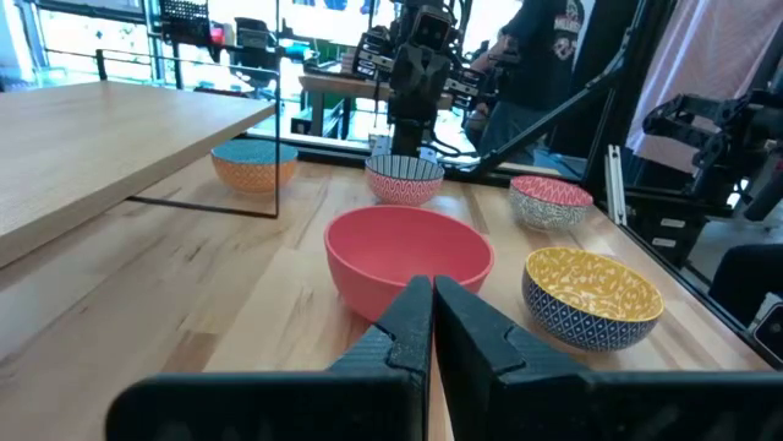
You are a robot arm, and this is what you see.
Straight-line range from the fingertips to the red bowl seen at (410, 256): 12.3 inches.
